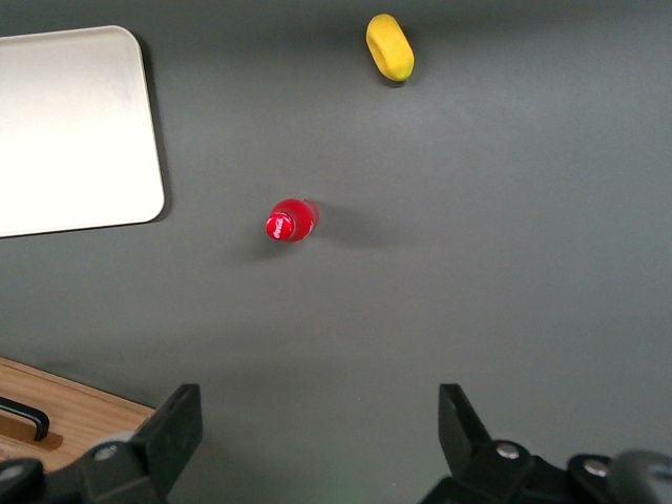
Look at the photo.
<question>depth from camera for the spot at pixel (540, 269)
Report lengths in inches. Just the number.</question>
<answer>23.5</answer>
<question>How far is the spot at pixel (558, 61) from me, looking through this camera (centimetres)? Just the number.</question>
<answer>55.5</answer>
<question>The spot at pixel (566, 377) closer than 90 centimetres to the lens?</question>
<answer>Yes</answer>
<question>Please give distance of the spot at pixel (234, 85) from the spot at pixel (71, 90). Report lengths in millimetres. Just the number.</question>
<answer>241</answer>
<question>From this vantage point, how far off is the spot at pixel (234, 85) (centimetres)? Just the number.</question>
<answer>57.3</answer>
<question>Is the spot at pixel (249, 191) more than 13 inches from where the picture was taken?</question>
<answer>Yes</answer>
